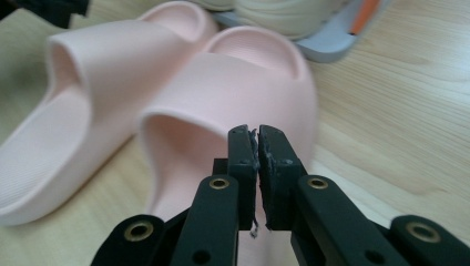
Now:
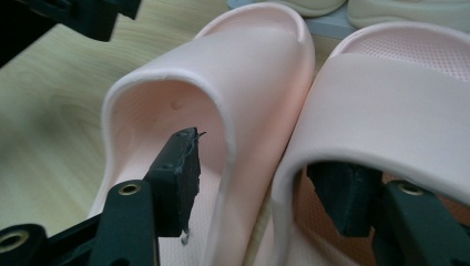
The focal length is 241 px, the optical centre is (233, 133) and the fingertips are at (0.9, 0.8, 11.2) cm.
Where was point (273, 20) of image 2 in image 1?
[186, 15]
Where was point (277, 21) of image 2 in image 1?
[189, 16]
